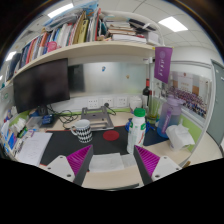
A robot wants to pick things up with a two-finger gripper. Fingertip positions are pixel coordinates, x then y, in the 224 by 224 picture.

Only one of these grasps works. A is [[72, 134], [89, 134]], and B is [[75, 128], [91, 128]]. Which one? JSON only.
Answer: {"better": "B", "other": "slips"}

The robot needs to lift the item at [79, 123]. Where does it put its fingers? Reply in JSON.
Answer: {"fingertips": [[74, 130], [91, 126]]}

